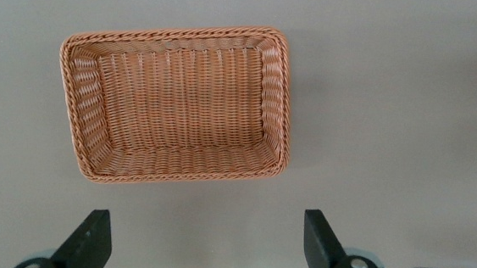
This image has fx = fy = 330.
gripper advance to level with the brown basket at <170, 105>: 403 millimeters
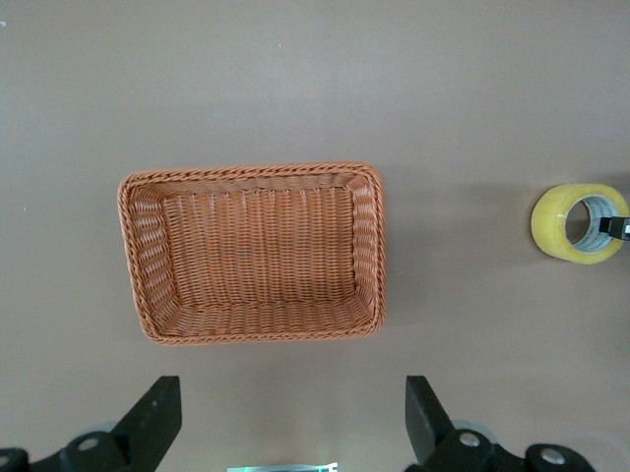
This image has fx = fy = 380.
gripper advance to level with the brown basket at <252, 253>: 403 millimeters
